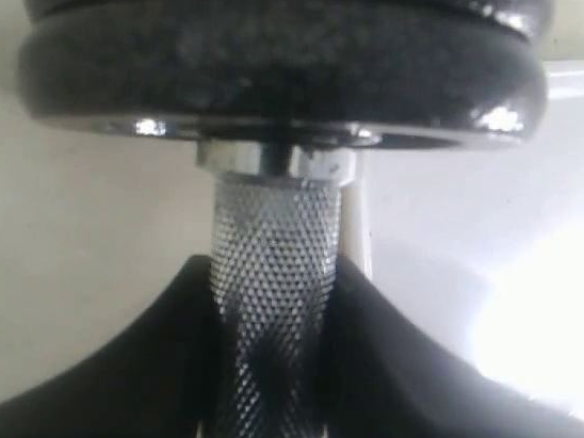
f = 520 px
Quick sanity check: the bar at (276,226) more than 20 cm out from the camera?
no
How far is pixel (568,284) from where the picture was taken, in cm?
34.2
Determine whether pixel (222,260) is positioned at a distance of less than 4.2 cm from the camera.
no
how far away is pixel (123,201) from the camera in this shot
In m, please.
0.147
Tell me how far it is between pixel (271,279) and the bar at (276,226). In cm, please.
1.0
